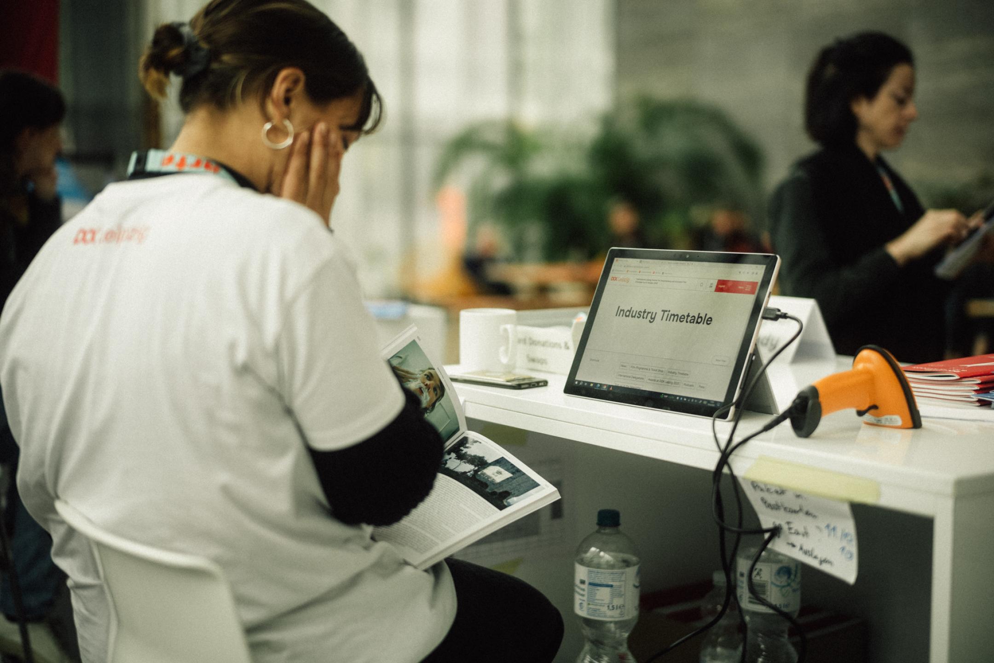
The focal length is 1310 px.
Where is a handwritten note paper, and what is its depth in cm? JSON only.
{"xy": [808, 527], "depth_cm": 154.7}
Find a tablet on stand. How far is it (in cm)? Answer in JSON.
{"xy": [675, 330], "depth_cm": 179.5}
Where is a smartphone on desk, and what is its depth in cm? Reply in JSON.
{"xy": [499, 379], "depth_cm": 198.0}
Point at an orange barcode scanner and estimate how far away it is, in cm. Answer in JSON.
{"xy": [860, 394], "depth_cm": 163.1}
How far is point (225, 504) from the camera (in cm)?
144.6
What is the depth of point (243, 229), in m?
1.437
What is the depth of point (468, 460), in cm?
184.1
